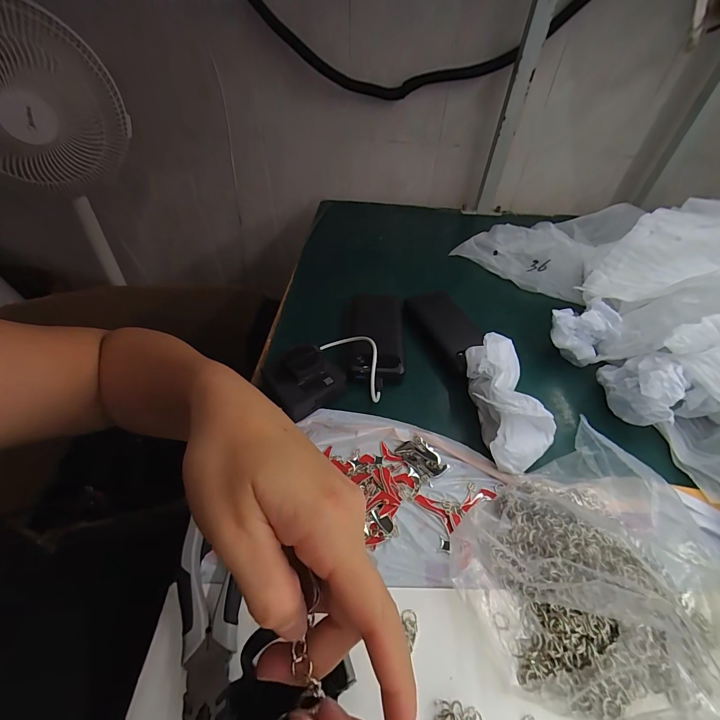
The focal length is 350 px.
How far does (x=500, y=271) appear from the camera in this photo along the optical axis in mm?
605

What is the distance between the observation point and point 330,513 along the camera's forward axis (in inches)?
5.30

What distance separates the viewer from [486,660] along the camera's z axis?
0.258 meters

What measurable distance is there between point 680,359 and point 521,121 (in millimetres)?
525

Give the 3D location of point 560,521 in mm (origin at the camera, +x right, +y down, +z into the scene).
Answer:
(173, 139, 299)

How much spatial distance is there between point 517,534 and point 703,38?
86.2 centimetres

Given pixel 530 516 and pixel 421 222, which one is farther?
pixel 421 222

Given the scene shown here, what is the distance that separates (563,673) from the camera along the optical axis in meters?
0.248

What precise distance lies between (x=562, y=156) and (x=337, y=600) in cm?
96.5

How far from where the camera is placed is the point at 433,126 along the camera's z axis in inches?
30.18

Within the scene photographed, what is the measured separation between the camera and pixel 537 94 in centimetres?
63.8

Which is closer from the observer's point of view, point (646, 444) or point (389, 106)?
point (646, 444)

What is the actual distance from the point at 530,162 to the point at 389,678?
91.2 cm

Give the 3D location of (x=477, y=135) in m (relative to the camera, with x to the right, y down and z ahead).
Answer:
(0.265, -0.508, 0.781)

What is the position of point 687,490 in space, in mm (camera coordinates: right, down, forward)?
(329, 131, 347)

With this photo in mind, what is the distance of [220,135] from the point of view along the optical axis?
2.667 feet

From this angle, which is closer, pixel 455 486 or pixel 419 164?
pixel 455 486

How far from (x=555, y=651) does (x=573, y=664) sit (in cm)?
1.2

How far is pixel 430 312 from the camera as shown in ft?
1.638

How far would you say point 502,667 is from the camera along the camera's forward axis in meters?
0.255

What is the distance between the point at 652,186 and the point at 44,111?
1.147m

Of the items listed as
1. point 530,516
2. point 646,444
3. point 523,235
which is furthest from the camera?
point 523,235

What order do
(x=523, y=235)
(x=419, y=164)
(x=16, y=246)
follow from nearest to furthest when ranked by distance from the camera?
(x=523, y=235)
(x=419, y=164)
(x=16, y=246)
